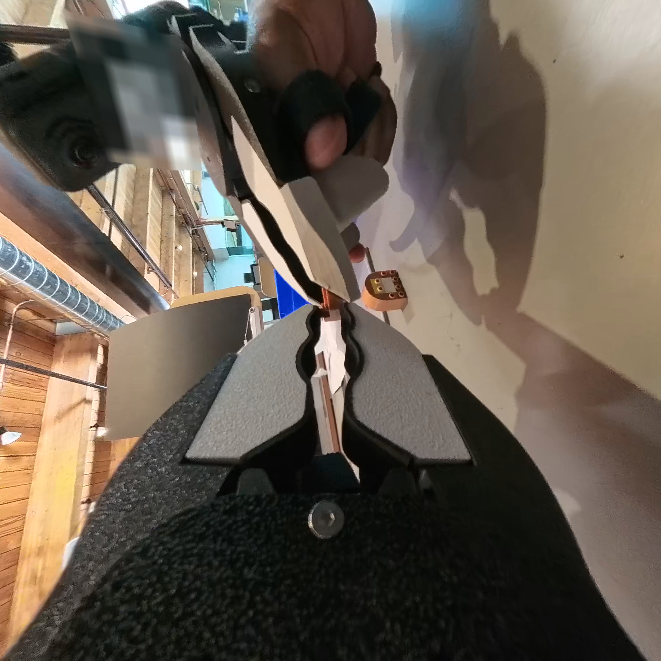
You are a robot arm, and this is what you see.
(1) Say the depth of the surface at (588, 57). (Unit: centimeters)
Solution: About 8.9 cm
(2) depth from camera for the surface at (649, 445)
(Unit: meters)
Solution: About 0.085 m
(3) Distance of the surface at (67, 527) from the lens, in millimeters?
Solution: About 2601 mm
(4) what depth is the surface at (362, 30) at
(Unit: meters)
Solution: About 0.144 m
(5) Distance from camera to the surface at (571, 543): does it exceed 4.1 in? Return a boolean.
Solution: False
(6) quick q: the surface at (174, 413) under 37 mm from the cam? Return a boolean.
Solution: False
